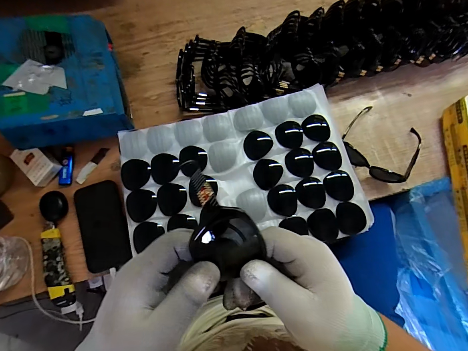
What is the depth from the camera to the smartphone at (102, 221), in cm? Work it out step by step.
Edges: (100, 181), (117, 269)
Actual size across the line of sight ~ 17.2 cm
Apparent size = sqrt((117 - 100)**2 + (269 - 181)**2) = 90 px
Focal length ~ 250 px
Distance from the camera = focal length * actual size / apparent size = 250 * 17.2 / 90 = 47.8 cm
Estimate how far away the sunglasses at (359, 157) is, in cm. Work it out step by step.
Edges: (346, 129), (414, 164)
Actual size across the line of sight ~ 16.1 cm
Apparent size = sqrt((414 - 346)**2 + (164 - 129)**2) = 76 px
Distance from the camera = focal length * actual size / apparent size = 250 * 16.1 / 76 = 53.0 cm
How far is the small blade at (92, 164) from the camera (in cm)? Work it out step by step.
Edges: (105, 147), (76, 183)
Actual size across the line of sight ~ 9.5 cm
Apparent size = sqrt((105 - 76)**2 + (183 - 147)**2) = 46 px
Distance from the camera = focal length * actual size / apparent size = 250 * 9.5 / 46 = 51.6 cm
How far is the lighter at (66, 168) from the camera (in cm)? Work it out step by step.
Edges: (68, 146), (64, 186)
Actual size across the line of sight ~ 8.2 cm
Apparent size = sqrt((68 - 64)**2 + (186 - 146)**2) = 40 px
Distance from the camera = focal length * actual size / apparent size = 250 * 8.2 / 40 = 51.2 cm
